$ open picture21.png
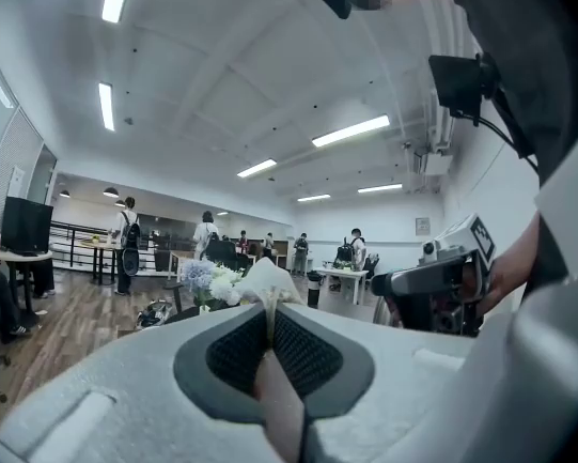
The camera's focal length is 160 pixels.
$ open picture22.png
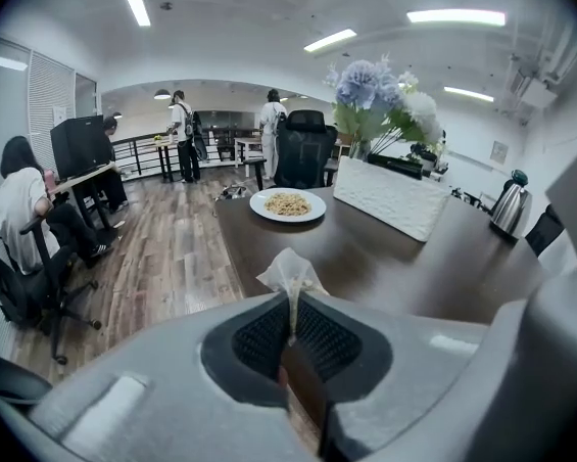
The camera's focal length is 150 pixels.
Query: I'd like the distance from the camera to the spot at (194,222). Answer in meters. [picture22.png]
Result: The spot at (194,222) sits 1.60 meters from the camera.
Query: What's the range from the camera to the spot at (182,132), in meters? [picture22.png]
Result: The camera sees the spot at (182,132) at a depth of 1.97 meters.
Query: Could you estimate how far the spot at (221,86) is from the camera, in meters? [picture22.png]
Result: Seen from the camera, the spot at (221,86) lies at a depth of 2.82 meters.
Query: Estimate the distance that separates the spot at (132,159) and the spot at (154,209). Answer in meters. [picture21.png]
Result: The distance separating the spot at (132,159) and the spot at (154,209) is roughly 1.69 meters.
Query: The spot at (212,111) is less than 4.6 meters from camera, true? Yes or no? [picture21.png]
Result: yes
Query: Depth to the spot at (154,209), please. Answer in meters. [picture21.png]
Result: From where the picture was taken, the spot at (154,209) is about 3.86 meters away.
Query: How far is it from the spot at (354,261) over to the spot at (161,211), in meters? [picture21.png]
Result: The estimated distance from the spot at (161,211) to the spot at (354,261) is 5.36 meters.
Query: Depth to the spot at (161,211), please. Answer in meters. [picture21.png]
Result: From the look of it, the spot at (161,211) is 4.04 meters from the camera.
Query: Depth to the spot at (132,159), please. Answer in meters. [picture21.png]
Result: The spot at (132,159) has a depth from the camera of 2.61 meters.
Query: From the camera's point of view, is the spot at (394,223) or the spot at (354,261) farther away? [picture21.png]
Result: Between the spot at (354,261) and the spot at (394,223), the one lying at greater depth is the spot at (394,223).
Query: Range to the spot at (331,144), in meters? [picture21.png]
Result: The z-distance from the camera to the spot at (331,144) is 3.42 meters.
